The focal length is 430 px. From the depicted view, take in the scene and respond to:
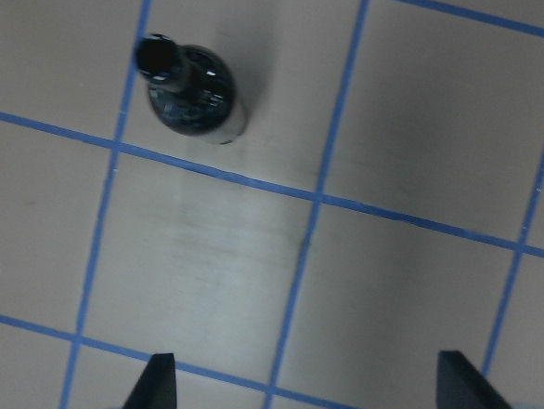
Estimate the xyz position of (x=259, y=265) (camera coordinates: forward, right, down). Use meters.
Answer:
(0.507, -0.015, 0.072)

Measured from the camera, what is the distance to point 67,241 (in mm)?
511

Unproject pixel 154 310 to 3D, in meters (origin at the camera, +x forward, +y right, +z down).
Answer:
(0.514, -0.141, 0.127)

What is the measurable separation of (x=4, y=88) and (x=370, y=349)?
0.53 metres

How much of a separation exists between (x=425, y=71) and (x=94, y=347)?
0.51m

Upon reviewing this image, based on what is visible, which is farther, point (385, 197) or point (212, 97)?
point (385, 197)

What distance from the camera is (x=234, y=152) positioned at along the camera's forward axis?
19.65 inches

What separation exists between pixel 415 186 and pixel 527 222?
137mm

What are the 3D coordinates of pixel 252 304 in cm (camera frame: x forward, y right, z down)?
(51.1, -2.3, 11.9)

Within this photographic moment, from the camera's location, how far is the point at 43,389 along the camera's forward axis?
0.52 metres

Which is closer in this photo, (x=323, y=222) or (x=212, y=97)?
(x=212, y=97)

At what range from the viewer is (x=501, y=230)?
19.59 inches

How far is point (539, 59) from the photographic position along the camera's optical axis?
0.48 m

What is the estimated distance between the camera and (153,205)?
1.659ft

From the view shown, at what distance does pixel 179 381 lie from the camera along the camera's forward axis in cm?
52.0

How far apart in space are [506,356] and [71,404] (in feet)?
1.74

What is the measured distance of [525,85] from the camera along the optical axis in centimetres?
48.6

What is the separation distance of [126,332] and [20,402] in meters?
0.16

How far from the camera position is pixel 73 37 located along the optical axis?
49.4 centimetres

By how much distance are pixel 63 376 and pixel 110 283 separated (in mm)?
132
